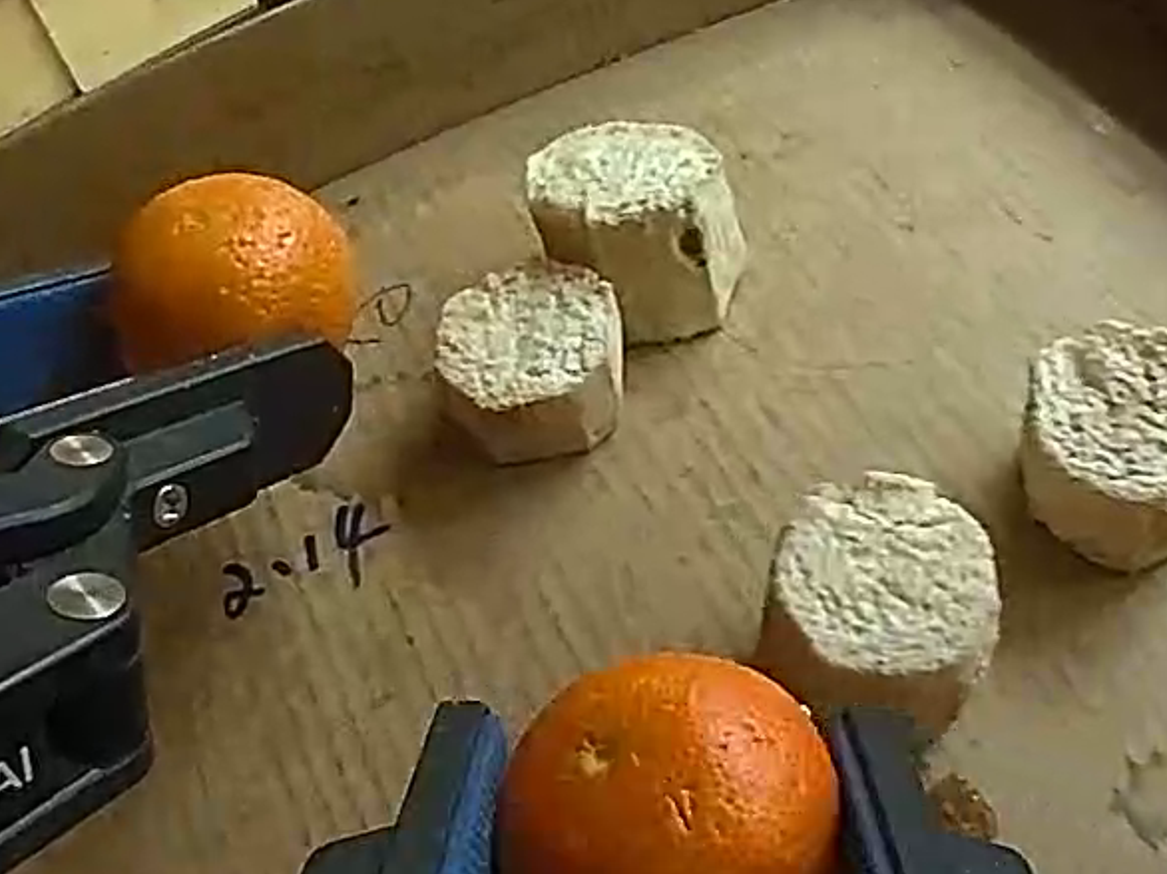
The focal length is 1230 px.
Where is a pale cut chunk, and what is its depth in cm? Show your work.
Position in the image: (622, 202)
Opposite edges: (550, 255), (735, 206)
Size in the image = sqrt((735 - 550)^2 + (255 - 206)^2) = 191 px
True size: about 3.0 cm
Distance from the camera = focal length * true size / size in the image = 1230 * 3.0 / 191 = 19.3 cm
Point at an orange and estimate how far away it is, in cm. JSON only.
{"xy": [666, 821], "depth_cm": 10.1}
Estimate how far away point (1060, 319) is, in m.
0.190
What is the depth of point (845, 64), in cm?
24.0
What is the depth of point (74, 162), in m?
0.219
